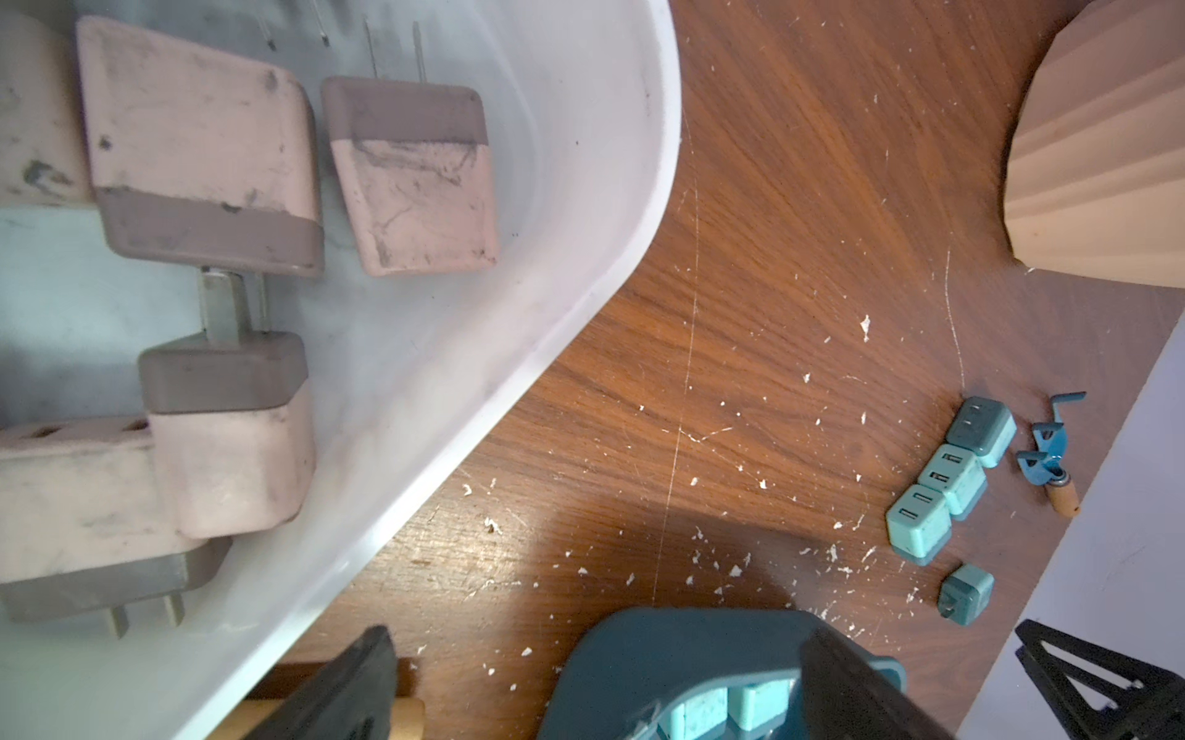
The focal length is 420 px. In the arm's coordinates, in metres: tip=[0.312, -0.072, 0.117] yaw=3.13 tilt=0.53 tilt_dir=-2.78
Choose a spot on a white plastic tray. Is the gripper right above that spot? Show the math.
White plastic tray: pixel (429, 350)
Where the gripper would land: (485, 459)
Gap right in the picture ~ -0.018 m
Gap up in the picture ~ 0.047 m
Picture right, in the arm's axes = (cos(yaw), sin(yaw)) = (cos(3.13), sin(3.13)) = (-1.000, 0.012)
Picture up, in the arm's axes = (-sin(yaw), cos(yaw)) = (-0.012, -1.000)
Move = gap right * picture right + gap up * picture up = -0.018 * (-1.000, 0.012) + 0.047 * (-0.012, -1.000) = (0.017, -0.047) m
Target = tip + move = (0.312, -0.072) + (0.017, -0.047) = (0.329, -0.119) m
Distance to move = sqrt(0.017**2 + (-0.047)**2) = 0.050 m
Lined up (within 0.02 m)? 0.050 >= 0.02, so no
